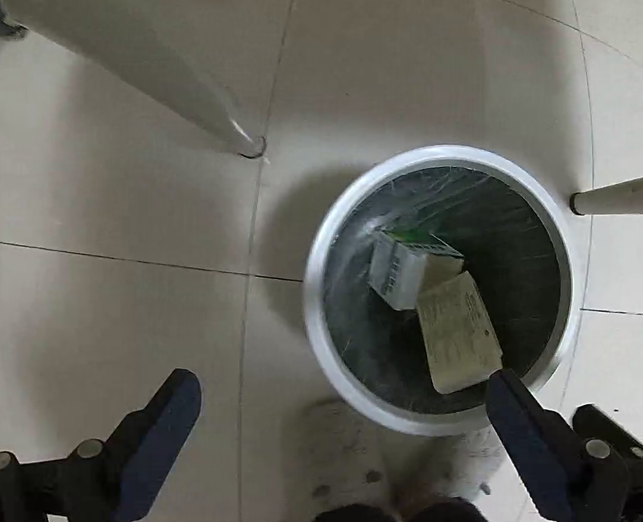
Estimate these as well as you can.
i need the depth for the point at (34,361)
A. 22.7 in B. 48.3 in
A
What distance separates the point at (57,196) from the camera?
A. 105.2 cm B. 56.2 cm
B
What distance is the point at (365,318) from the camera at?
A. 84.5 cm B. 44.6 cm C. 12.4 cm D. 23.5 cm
B
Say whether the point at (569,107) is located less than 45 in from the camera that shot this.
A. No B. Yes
B
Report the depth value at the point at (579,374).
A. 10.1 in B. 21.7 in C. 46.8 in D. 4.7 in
B
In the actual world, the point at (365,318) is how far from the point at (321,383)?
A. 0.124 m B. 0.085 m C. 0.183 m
C
